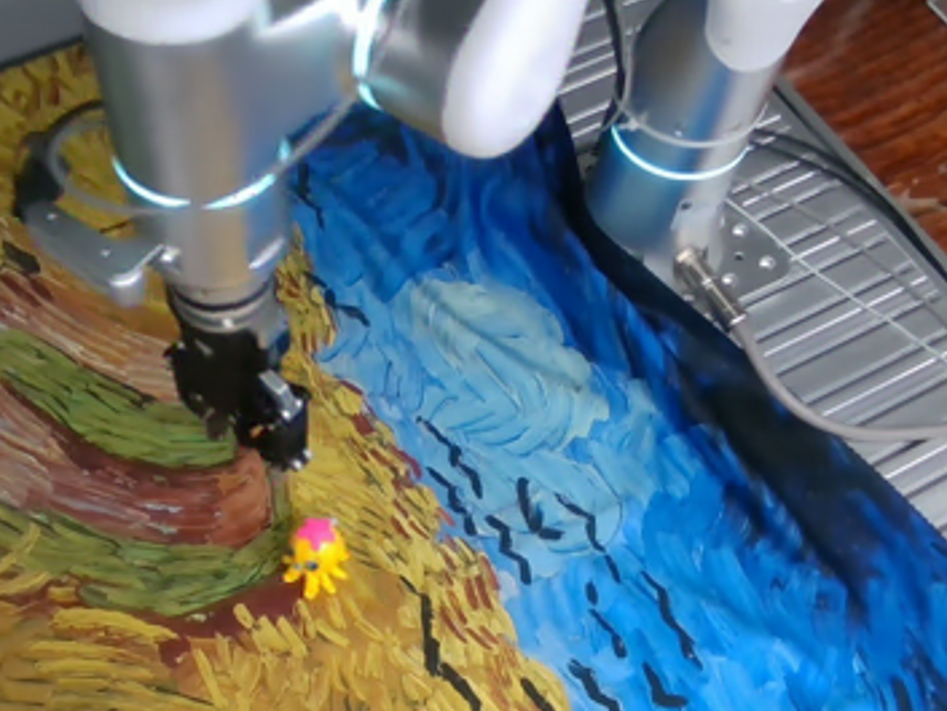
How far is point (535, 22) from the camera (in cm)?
63.4
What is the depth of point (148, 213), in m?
0.720
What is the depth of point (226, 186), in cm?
68.8
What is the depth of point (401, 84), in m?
0.665
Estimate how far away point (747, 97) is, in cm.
100.5
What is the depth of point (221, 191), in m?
0.690
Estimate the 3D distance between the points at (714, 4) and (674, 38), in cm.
6.8
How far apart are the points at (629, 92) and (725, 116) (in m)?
0.085
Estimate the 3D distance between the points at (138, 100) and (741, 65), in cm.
54.1
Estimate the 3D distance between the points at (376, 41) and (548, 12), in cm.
9.2
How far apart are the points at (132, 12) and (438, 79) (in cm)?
16.1
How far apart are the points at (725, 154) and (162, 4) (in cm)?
63.0
